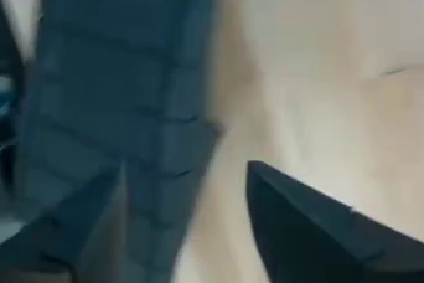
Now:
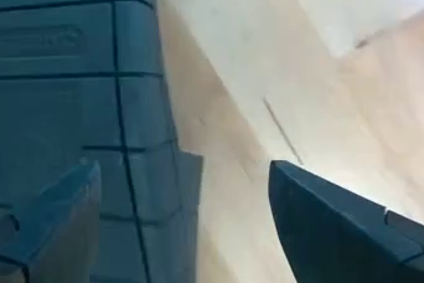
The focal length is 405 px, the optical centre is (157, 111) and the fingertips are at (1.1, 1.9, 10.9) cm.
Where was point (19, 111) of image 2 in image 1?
[87, 57]
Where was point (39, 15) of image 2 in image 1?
out of view
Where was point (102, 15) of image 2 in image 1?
[168, 5]
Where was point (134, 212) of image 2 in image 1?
[157, 162]
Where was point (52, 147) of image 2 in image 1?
[106, 98]
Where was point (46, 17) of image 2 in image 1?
out of view
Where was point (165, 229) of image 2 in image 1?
[179, 181]
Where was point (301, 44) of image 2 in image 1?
[338, 57]
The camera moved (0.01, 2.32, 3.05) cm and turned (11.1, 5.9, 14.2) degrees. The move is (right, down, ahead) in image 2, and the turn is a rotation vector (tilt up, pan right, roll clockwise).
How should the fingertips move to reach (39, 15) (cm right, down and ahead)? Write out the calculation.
Match in image 1: out of view, so can't triangulate
Estimated depth ~ 14.8 cm
Right of the camera = (x - centre x) * depth / focal length = (39 - 157) * 14.8 / 405 = -4.3 cm
Down from the camera = (y - centre y) * depth / focal length = (15 - 111) * 14.8 / 405 = -3.5 cm
From the fingertips = (right, down, depth) - fingertips = (-4.3, -3.5, 14.8) - (1.1, 1.9, 10.9) = (-5.4, -5.4, 3.9) cm
Between the fingers? no
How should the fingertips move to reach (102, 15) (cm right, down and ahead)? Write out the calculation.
Match in image 1: (168, 5)
Lens distortion: small
Without the rotation = (168, 5) rotated by (-11.1, -5.9, -14.2) degrees = (111, 90)
Shift in y = 90 - 15 = 75 px
Pixels from centre = 90 - 111 = -21 px
Depth = (focal length * move down - pixels from centre * move ahead) / shift = (405 * 2.32 - (-21) * 3.05) / 75 = (939.6 - (-64.05)) / 75 = 1003.65 / 75 = 13.4 cm
Right of the camera = (x - centre x) * depth / focal length = (102 - 157) * 13.4 / 405 = -1.8 cm
Down from the camera = (y - centre y) * depth / focal length = (15 - 111) * 13.4 / 405 = -3.2 cm
From the fingertips = (right, down, depth) - fingertips = (-1.8, -3.2, 13.4) - (1.1, 1.9, 10.9) = (-2.9, -5.1, 2.5) cm
Between the fingers? no
